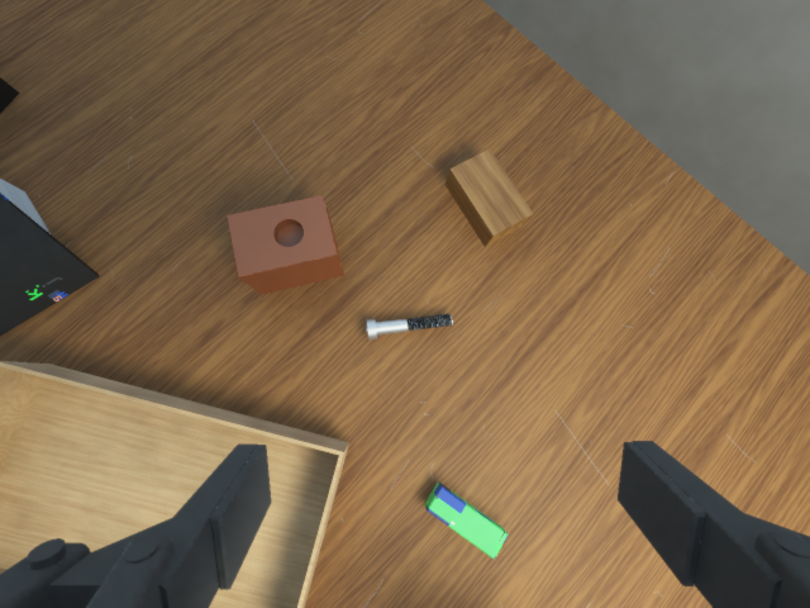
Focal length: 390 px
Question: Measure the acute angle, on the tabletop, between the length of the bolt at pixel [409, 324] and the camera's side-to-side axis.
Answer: 7°

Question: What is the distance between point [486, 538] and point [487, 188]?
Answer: 24.3 cm

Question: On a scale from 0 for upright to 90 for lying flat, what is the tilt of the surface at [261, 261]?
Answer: 90°

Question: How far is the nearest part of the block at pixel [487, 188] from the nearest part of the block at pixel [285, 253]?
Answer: 9.7 cm

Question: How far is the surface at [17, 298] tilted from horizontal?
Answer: 51°

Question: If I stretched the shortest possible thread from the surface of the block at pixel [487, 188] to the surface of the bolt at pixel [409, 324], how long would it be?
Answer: 6.3 cm

